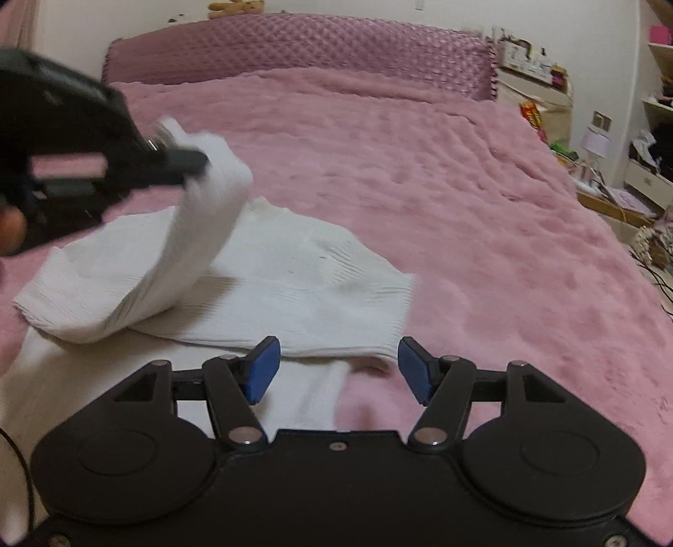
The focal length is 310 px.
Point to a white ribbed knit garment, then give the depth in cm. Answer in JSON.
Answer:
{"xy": [294, 290], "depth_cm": 28.4}

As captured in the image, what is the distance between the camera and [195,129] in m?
0.827

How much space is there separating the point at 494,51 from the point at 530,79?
0.227 m

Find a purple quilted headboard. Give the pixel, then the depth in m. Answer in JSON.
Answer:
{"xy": [294, 46], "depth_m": 1.109}

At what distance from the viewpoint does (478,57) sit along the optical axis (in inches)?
41.48

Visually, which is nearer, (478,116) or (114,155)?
(114,155)

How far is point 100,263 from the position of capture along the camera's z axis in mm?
263

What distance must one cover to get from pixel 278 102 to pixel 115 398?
102.3 centimetres

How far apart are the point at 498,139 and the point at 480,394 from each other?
3.131 feet

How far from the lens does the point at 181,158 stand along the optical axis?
13.1 cm

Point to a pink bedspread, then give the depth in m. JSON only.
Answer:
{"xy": [463, 202], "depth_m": 0.507}

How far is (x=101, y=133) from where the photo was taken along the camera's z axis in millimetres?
82

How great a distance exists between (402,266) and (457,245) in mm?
98

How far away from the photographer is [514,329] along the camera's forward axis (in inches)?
10.18

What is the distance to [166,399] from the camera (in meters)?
0.065

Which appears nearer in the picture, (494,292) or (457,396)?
(457,396)

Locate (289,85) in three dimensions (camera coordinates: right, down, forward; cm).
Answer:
(-18.8, -70.7, 102.8)

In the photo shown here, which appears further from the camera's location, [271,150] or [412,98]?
[412,98]

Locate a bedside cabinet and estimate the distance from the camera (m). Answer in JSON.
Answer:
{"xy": [534, 83], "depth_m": 1.079}

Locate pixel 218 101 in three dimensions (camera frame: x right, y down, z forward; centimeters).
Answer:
(-40.7, -57.5, 88.9)

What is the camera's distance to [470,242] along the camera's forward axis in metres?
0.386
